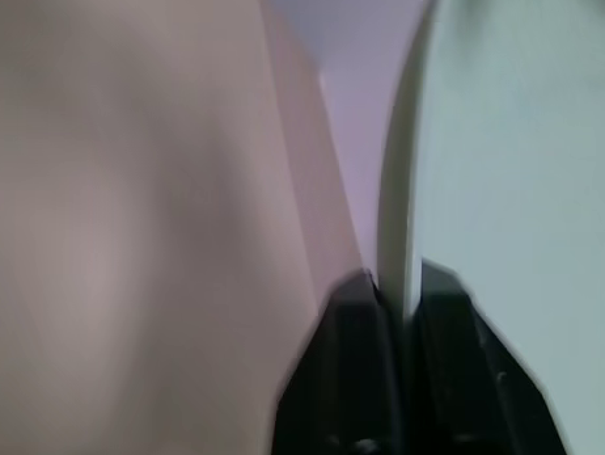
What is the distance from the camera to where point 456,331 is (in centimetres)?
6.7

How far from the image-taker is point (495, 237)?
112 millimetres

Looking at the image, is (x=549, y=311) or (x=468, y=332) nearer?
(x=468, y=332)

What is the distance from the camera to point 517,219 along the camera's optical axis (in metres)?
0.116

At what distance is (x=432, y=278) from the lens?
0.074 m

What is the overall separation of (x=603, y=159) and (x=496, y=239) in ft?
0.156

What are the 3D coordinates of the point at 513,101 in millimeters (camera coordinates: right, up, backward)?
(50, 29, -120)

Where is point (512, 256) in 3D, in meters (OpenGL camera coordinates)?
(0.047, -0.007, -0.114)

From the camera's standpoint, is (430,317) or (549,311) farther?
(549,311)

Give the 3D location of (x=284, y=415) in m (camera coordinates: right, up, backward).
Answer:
(-0.002, -0.023, -0.063)

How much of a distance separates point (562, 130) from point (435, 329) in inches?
3.37

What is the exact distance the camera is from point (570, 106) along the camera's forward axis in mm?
130

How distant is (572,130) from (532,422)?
0.094 meters

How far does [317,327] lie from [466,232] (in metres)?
0.053

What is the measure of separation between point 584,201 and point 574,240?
1.2 cm

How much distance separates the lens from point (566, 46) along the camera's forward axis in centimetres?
12.9

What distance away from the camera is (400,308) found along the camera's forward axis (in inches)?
2.84

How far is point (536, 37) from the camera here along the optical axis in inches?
4.85

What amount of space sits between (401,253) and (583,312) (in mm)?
73

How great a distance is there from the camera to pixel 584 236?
12.5 cm
